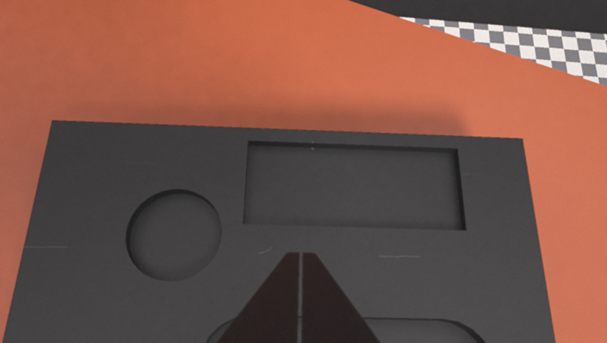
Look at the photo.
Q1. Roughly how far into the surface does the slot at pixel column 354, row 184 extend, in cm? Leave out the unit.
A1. 0.5

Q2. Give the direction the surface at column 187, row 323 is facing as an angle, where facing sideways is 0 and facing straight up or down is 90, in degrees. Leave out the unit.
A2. 90

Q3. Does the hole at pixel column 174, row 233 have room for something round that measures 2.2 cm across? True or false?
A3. true

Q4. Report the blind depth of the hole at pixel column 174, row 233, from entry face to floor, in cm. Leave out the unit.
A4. 0.6

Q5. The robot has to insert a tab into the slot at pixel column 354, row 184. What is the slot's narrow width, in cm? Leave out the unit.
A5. 3.6

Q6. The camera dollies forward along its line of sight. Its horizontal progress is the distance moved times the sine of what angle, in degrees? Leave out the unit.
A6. 22

